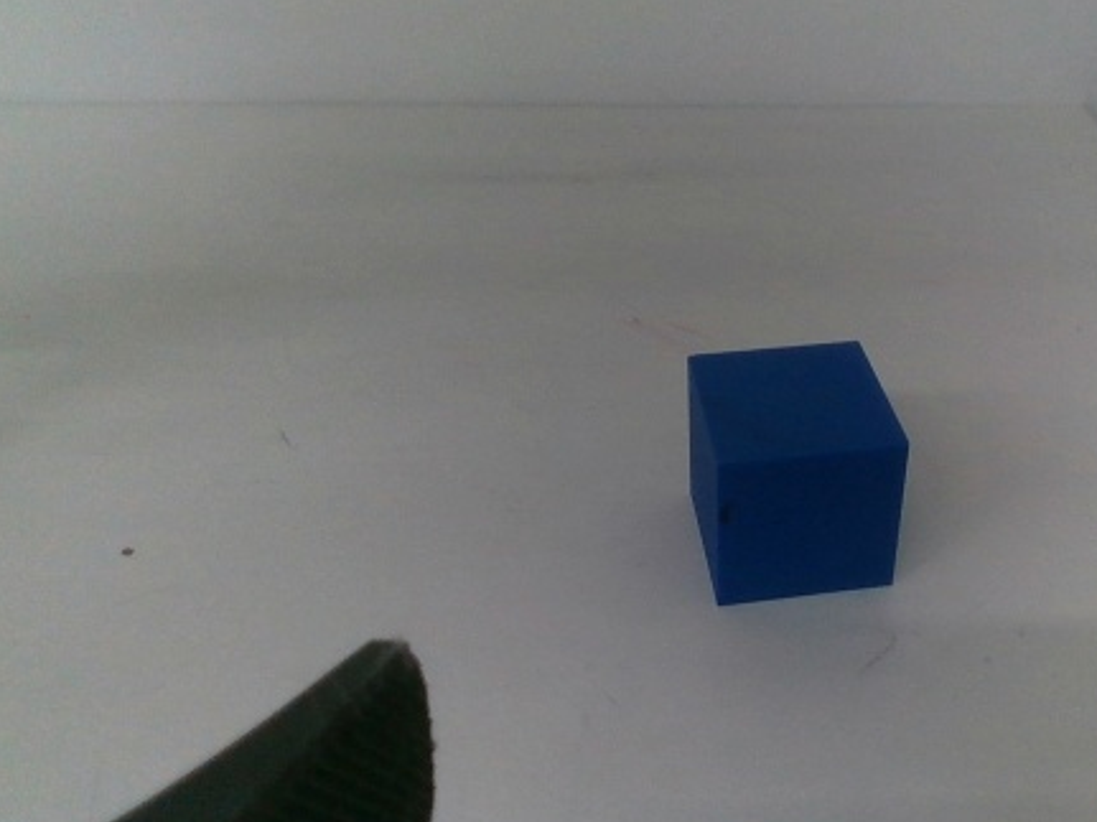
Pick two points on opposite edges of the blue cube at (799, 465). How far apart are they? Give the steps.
Real span ≈ 6.7 cm
Endpoints: (789, 349), (810, 593)
Span in pixels = √((810 - 789)² + (593 - 349)²) = 245 px
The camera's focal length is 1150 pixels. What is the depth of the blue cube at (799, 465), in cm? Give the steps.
Depth = focal length × real span / span in pixels = 1150 × 6.7 / 245 = 31.4 cm
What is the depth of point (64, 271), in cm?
47.5
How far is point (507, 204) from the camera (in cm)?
52.8
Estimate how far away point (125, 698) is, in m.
0.287
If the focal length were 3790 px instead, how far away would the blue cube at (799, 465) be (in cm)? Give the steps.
Depth = focal length × real span / span in pixels = 3790 × 6.7 / 245 = 103.6 cm
